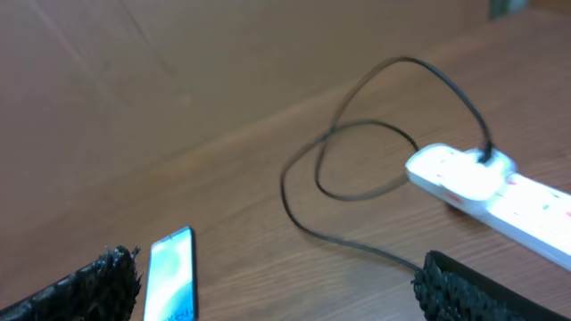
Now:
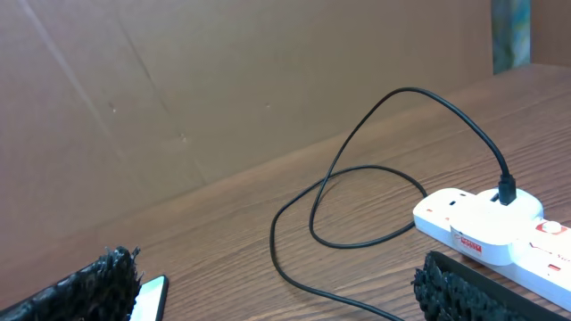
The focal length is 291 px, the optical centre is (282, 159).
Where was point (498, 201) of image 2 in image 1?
[479, 163]
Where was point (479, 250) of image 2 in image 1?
[461, 203]
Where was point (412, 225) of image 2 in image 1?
[407, 178]
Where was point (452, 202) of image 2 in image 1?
[442, 161]
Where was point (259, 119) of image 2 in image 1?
[258, 75]
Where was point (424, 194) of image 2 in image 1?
[416, 149]
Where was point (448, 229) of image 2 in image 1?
[437, 184]
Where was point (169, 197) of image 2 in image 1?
[176, 153]
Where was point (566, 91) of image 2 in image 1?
[553, 43]
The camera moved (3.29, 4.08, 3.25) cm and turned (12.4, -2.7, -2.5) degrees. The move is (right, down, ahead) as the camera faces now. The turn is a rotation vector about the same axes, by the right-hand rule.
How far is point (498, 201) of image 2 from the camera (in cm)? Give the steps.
Same point in image 1: (479, 163)
Lens distortion: small
Without the rotation = (479, 163) rotated by (-12.4, 2.7, 2.5) degrees = (504, 238)
Parallax in y = 238 − 201 = 37 px
Pixels from centre = 238 − 159 = 79 px
Depth = (focal length × move down − pixels from centre × move ahead) ÷ parallax = (291 × 4.08 − 79 × 3.25) ÷ 37 = (1187.28 − 256.75) ÷ 37 = 930.53 ÷ 37 = 25.1 cm
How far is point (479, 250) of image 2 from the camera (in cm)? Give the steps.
Same point in image 1: (461, 203)
Lens distortion: small
Without the rotation = (461, 203) rotated by (-12.4, 2.7, 2.5) degrees = (489, 282)
Parallax in y = 282 − 250 = 32 px
Pixels from centre = 282 − 159 = 123 px
Depth = (focal length × move down − pixels from centre × move ahead) ÷ parallax = (291 × 4.08 − 123 × 3.25) ÷ 32 = (1187.28 − 399.75) ÷ 32 = 787.53 ÷ 32 = 24.6 cm
